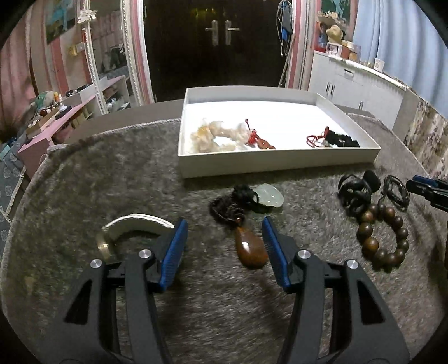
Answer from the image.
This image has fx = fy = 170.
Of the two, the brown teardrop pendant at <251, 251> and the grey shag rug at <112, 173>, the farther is the grey shag rug.
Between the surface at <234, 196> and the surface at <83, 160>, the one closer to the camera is the surface at <234, 196>.
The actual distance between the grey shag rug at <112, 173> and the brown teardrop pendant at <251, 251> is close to 20 cm.
